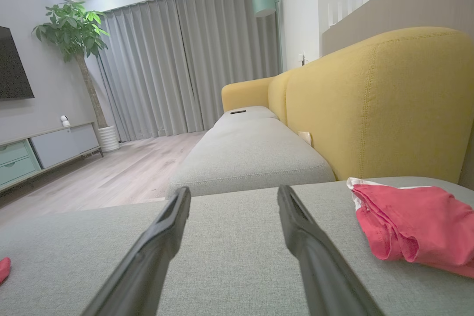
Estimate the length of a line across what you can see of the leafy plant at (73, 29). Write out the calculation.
Actual size ~ 76.9 cm
Edges: (37, 37), (99, 24)
Size in pixels = sqrt((99 - 37)**2 + (37 - 24)**2) = 63 px
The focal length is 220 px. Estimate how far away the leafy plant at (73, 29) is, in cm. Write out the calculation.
Depth = focal length * actual size / size in pixels = 220 * 76.9 / 63 = 268.5 cm
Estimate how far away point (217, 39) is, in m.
3.39
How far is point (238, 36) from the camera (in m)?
3.35
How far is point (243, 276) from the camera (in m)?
0.25
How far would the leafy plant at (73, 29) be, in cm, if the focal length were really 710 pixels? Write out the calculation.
Depth = focal length * actual size / size in pixels = 710 * 76.9 / 63 = 866.7 cm
